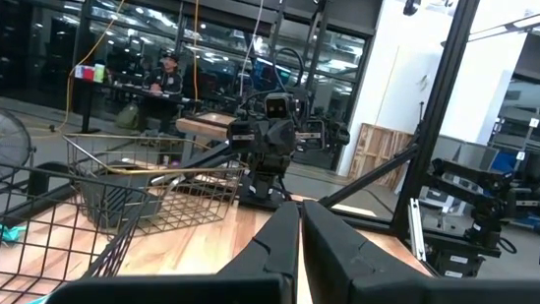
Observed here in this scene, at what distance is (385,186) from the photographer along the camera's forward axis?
601.7 centimetres

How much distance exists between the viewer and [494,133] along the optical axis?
4716 mm

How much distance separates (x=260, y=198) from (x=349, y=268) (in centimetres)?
72.8

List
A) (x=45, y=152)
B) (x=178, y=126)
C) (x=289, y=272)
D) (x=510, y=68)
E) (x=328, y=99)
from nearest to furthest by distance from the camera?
1. (x=289, y=272)
2. (x=178, y=126)
3. (x=45, y=152)
4. (x=510, y=68)
5. (x=328, y=99)

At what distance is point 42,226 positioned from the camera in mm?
487

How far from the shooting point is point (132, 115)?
16.339 ft

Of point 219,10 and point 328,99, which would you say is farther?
point 328,99

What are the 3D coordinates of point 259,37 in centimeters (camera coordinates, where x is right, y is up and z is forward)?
(-17.2, 183.3, 517.5)

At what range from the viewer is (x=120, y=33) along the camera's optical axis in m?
4.720

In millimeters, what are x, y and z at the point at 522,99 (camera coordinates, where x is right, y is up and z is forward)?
(3735, 769, 4630)

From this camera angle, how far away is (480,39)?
443.4 cm

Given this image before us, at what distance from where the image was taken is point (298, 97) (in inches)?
27.19

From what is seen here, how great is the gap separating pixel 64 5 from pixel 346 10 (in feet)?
14.377

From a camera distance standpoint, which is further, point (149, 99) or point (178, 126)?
point (149, 99)

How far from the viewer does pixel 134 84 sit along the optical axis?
4.801m

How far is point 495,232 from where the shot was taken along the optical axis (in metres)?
0.816

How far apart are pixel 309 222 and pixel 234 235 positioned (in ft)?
1.790

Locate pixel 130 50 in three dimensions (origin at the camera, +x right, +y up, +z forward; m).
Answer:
(-2.068, 1.498, 4.760)

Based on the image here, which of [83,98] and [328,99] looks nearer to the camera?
[83,98]

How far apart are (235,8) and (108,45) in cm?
198.6

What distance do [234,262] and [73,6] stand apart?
575.1 centimetres

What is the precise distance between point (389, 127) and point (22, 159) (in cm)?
521.7

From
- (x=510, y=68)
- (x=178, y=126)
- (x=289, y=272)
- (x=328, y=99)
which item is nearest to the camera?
(x=289, y=272)
